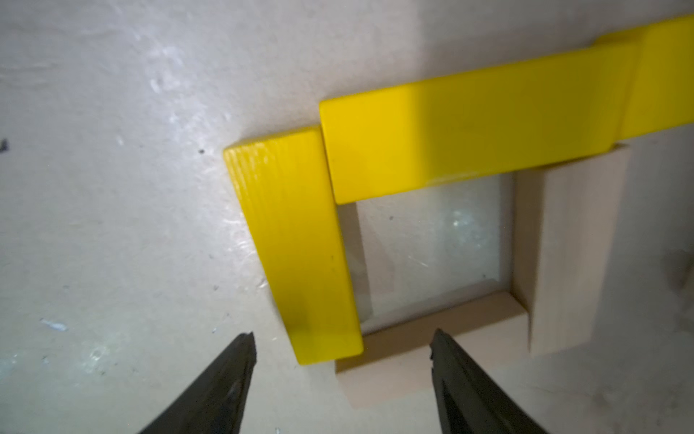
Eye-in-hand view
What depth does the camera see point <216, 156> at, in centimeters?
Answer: 8.6 cm.
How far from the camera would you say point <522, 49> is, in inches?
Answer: 3.3 in.
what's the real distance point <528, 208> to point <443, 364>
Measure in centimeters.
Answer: 6.8 cm.
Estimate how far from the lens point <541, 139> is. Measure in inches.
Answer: 3.3 in.
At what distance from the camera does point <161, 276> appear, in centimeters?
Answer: 10.2 cm.
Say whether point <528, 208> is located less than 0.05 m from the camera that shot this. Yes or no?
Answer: No.
